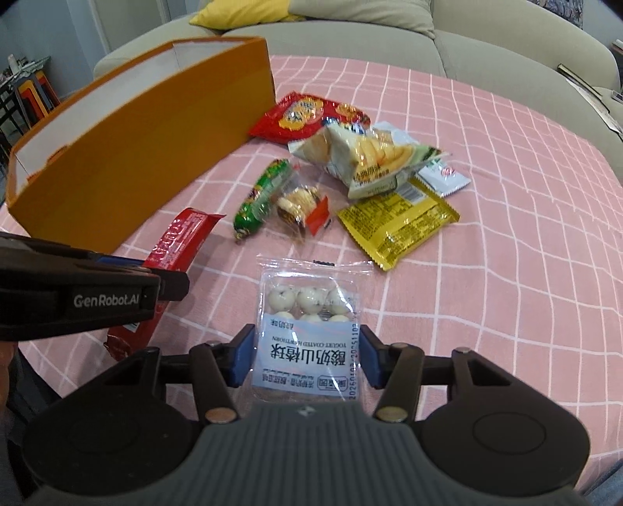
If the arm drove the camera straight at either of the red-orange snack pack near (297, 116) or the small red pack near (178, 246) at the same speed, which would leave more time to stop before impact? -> the red-orange snack pack
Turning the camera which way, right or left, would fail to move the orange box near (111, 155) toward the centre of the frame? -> right
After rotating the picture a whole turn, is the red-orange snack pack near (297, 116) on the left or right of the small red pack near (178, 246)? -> right
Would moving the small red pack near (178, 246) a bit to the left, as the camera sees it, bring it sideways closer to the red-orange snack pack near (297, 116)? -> no
